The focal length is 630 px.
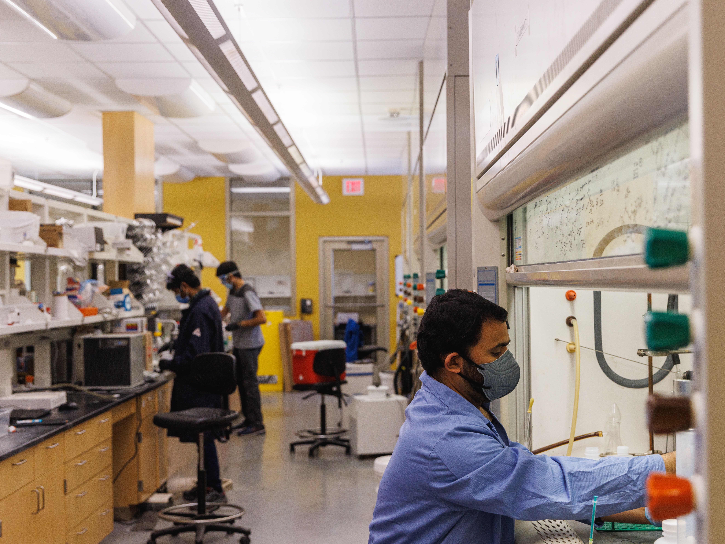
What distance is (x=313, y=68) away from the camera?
5351 mm

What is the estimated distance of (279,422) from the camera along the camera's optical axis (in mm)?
7200

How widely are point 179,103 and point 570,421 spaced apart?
471 cm

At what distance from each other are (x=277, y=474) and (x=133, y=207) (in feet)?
9.52

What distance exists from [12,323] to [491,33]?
2.93m

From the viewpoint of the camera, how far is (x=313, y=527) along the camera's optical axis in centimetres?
409

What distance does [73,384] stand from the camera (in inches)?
170

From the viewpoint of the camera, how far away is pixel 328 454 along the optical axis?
5.82 meters

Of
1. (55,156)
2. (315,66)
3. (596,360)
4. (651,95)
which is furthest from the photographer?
(55,156)

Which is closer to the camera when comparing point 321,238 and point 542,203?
point 542,203

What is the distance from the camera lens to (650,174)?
0.78m

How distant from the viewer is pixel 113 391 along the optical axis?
4243 mm

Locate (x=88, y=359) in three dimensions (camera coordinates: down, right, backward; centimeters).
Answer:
(59, -184, -431)

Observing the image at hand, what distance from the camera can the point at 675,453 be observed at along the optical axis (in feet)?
3.77

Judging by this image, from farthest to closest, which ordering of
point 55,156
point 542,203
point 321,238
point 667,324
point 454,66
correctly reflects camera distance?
point 321,238 → point 55,156 → point 454,66 → point 542,203 → point 667,324

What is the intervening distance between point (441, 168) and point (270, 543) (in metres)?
2.48

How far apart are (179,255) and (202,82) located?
5.49 ft

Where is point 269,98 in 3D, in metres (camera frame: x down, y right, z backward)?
(-1.26, -0.67, -4.59)

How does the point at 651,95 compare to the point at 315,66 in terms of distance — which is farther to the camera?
the point at 315,66

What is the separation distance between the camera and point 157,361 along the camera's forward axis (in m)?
5.42

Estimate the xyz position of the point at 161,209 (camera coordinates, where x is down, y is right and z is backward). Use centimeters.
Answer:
(-100, -321, -1020)

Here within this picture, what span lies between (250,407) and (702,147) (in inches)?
249

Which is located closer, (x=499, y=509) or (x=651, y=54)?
(x=651, y=54)
